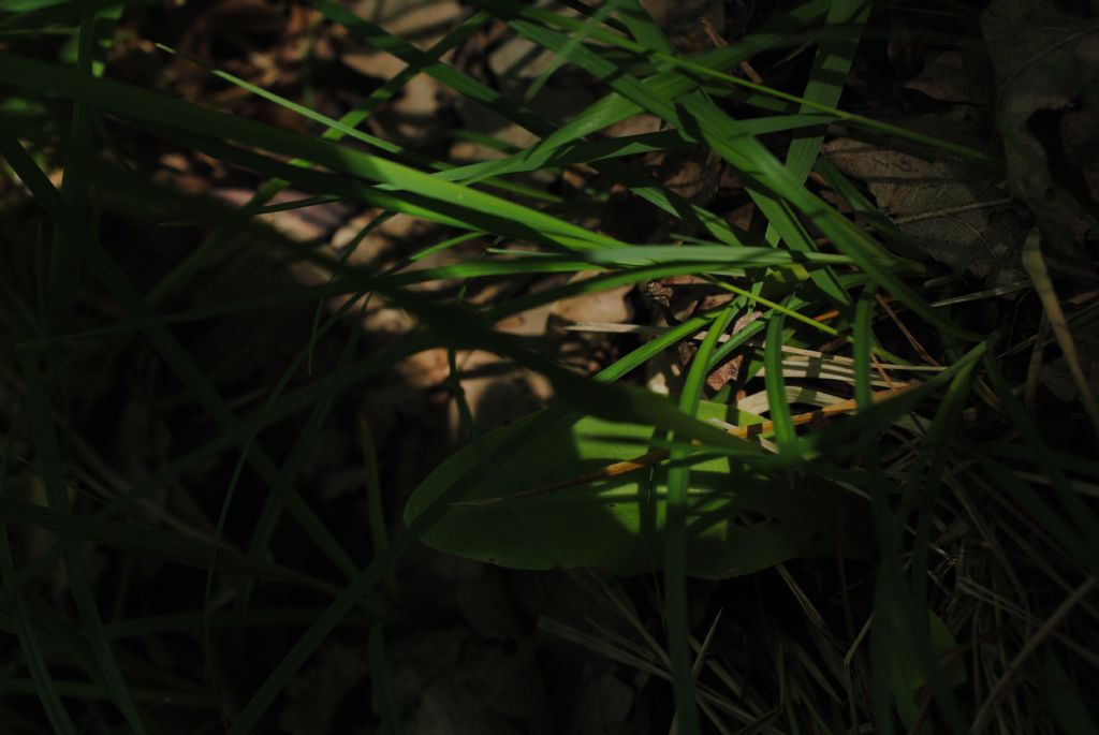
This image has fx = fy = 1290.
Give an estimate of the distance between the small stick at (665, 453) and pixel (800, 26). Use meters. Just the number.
0.101

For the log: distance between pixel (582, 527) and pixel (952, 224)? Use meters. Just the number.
0.113

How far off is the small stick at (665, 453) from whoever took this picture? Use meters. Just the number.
0.290

